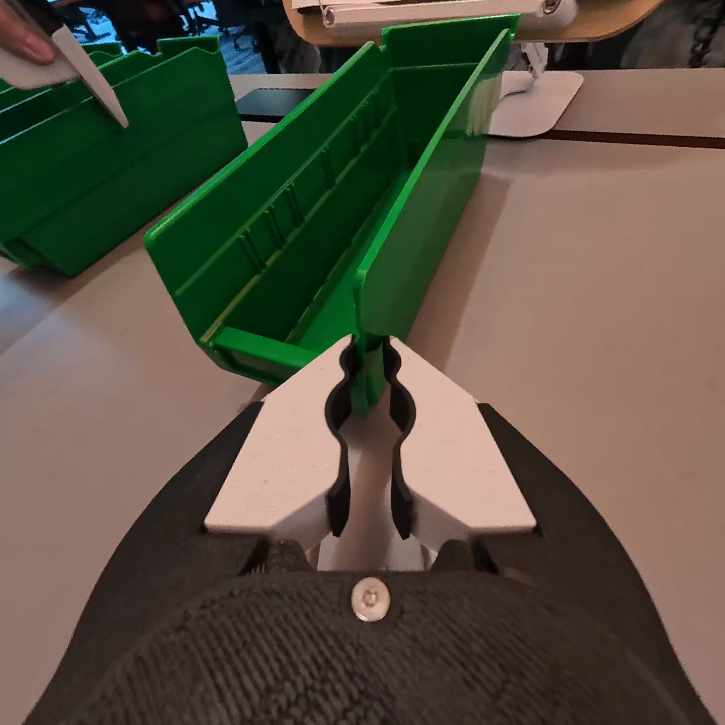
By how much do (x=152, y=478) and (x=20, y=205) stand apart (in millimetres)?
255

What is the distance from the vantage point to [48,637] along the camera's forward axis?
0.154 m

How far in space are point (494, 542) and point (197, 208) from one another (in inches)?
6.74

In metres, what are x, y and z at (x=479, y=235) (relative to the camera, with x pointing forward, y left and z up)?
(0.265, -0.094, 0.101)

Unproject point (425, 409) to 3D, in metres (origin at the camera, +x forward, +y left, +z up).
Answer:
(0.091, -0.017, -0.013)

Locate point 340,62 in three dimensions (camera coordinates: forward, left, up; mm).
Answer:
(1782, 114, 1585)

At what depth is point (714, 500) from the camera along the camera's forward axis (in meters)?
0.139

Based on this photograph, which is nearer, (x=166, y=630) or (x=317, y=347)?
(x=166, y=630)

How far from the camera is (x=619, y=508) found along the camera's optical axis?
143 mm

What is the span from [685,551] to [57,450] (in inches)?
13.23

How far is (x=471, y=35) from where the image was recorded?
0.820 feet

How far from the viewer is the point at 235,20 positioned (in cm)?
169.4

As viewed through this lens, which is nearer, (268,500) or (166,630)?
(166,630)

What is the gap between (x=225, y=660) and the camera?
0.043 meters

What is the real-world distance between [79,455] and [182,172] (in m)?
0.318

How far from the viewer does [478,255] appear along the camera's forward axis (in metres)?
0.252

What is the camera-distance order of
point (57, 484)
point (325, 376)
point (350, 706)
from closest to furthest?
point (350, 706)
point (325, 376)
point (57, 484)

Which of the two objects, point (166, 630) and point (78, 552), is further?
point (78, 552)

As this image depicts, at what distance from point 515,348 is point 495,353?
0.041 feet

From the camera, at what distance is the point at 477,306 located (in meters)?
0.224

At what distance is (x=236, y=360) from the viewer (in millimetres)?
177

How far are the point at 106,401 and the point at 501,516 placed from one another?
262 mm

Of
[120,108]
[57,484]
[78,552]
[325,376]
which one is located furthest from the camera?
[120,108]
